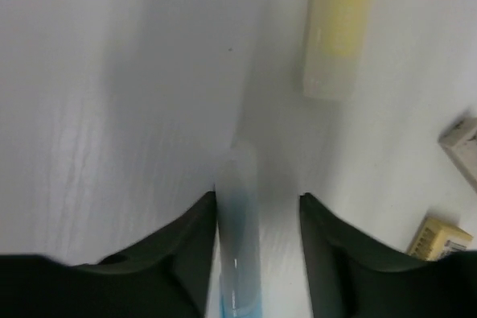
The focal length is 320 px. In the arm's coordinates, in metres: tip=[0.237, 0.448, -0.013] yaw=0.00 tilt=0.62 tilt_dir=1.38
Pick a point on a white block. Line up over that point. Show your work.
White block: at (470, 144)
Where the gripper would land: (256, 195)
Offset right in the image ~ 0.103 m
Offset up in the image ~ 0.023 m
Image right, in the arm's axes = (cos(yaw), sin(yaw)) = (cos(0.00), sin(0.00)) = (1.000, 0.000)
Image up, in the arm's axes = (-sin(yaw), cos(yaw)) = (0.000, 1.000)
Move = offset right * image right + offset up * image up = 0.103 * (1.000, 0.000) + 0.023 * (0.000, 1.000) = (0.103, 0.023) m
Goal = tip + move = (0.237, 0.448) + (0.103, 0.023) = (0.340, 0.471) m
Length of the move = sqrt(0.103**2 + 0.023**2) = 0.106 m
Lined up already (within 0.02 m)? 0.106 >= 0.02, so no
